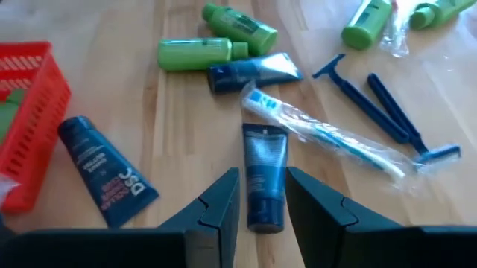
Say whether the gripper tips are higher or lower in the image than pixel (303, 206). higher
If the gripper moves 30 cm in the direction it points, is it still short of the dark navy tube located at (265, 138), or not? no
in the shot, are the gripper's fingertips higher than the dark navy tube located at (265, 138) no
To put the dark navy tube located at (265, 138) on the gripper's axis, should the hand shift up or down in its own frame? down
